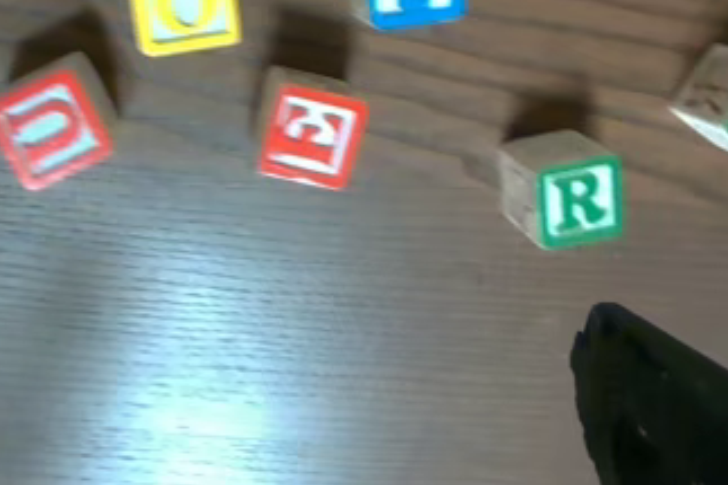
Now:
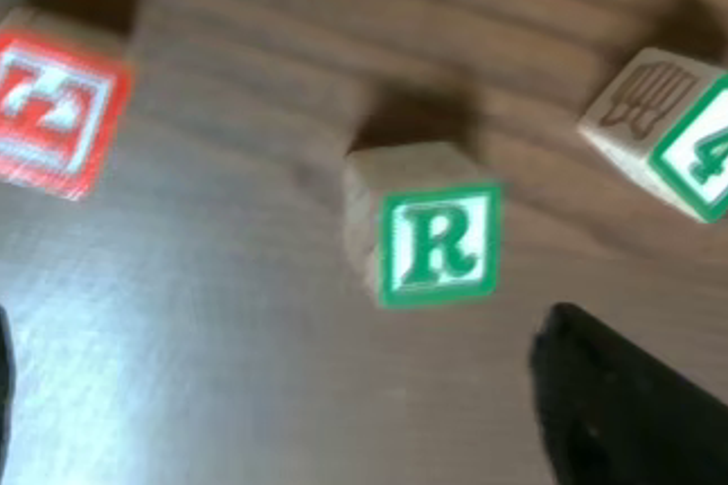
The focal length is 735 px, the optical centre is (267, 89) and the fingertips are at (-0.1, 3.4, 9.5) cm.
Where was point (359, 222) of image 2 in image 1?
[516, 192]
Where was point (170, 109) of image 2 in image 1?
[375, 125]
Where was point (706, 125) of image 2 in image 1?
out of view
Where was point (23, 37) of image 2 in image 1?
[294, 87]
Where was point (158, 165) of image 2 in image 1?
[370, 165]
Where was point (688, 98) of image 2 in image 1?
out of view
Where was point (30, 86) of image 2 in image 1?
[303, 119]
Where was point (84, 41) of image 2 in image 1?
[327, 85]
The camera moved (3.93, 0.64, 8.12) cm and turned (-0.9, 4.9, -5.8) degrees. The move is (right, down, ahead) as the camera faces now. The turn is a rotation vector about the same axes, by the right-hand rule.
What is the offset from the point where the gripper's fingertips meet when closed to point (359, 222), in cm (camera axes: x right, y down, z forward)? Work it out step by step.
Match in image 1: (516, 192)
Lens distortion: small
Corrected for the turn = (516, 192) rotated by (0.9, -4.9, 5.8) degrees = (437, 199)
Parallax in x = 437 - 359 = 78 px
Pixels from centre = 437 - 267 = 170 px
Depth = (focal length × move right - pixels from centre × move ahead) / parallax = (735 × 3.93 - 170 × 8.12) / 78 = (2888.55 - 1380.4) / 78 = 1508.15 / 78 = 19.3 cm
Right of the camera = (x - centre x) × depth / focal length = (359 - 267) × 19.3 / 735 = 2.4 cm
Down from the camera = (y - centre y) × depth / focal length = (222 - 89) × 19.3 / 735 = 3.5 cm
Offset = (right, down, depth) - fingertips = (2.4, 3.5, 19.3) - (-0.1, 3.4, 9.5) = (2.5, 0.1, 9.8) cm
Between the fingers? no
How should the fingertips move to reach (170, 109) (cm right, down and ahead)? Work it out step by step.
Match in image 1: (375, 125)
Lens distortion: small
Corrected for the turn = (375, 125) rotated by (0.9, -4.9, 5.8) degrees = (308, 121)
Parallax in x = 308 - 170 = 138 px
Pixels from centre = 308 - 267 = 41 px
Depth = (focal length × move right - pixels from centre × move ahead) / parallax = (735 × 3.93 - 41 × 8.12) / 138 = (2888.55 - 332.92) / 138 = 2555.63 / 138 = 18.5 cm
Right of the camera = (x - centre x) × depth / focal length = (170 - 267) × 18.5 / 735 = -2.4 cm
Down from the camera = (y - centre y) × depth / focal length = (109 - 89) × 18.5 / 735 = 0.5 cm
Offset = (right, down, depth) - fingertips = (-2.4, 0.5, 18.5) - (-0.1, 3.4, 9.5) = (-2.3, -2.9, 9.0) cm
Between the fingers? no
